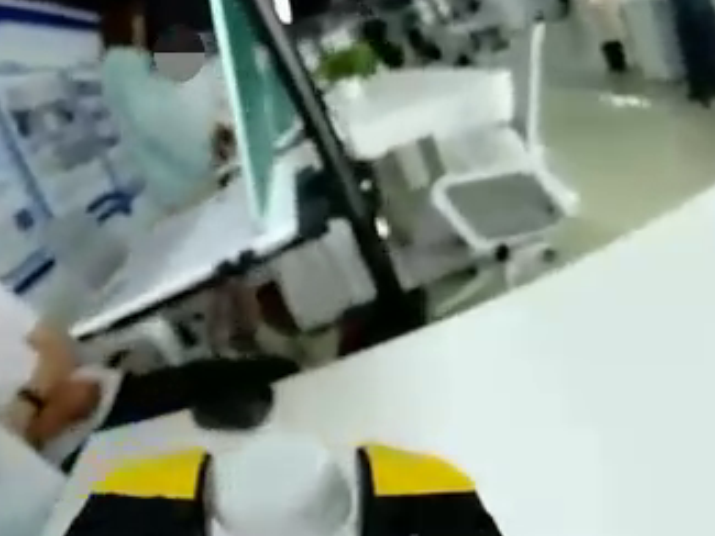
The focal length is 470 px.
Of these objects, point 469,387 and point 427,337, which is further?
point 427,337

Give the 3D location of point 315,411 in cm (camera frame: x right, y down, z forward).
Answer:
(-3.5, 13.2, 41.3)

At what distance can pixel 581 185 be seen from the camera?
238.3cm

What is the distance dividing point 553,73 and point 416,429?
4.553m

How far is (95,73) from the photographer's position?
10.758 feet

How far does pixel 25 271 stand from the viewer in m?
1.931

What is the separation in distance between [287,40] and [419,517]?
0.499m

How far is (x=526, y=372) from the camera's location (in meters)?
0.360

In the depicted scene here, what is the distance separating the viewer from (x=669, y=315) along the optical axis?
0.334 metres

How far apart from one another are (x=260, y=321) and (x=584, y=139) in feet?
8.101

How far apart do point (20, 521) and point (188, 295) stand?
31.2 centimetres

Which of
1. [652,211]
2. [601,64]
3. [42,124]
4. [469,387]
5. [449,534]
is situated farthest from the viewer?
[601,64]

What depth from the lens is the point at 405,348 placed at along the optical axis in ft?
1.478

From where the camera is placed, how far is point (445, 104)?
1.712m

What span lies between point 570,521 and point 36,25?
12.603 ft

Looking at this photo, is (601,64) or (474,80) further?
(601,64)

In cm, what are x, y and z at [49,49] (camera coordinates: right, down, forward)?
(-222.1, -162.9, 261.0)

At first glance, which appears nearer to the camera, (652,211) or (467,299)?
(467,299)

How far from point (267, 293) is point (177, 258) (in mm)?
1473

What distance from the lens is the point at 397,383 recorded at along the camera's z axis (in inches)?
16.10

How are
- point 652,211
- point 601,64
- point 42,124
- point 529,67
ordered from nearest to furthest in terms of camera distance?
point 529,67
point 652,211
point 42,124
point 601,64

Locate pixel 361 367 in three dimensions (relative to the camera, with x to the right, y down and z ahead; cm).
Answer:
(0.6, 9.7, 44.8)

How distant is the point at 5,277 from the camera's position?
175.7 centimetres
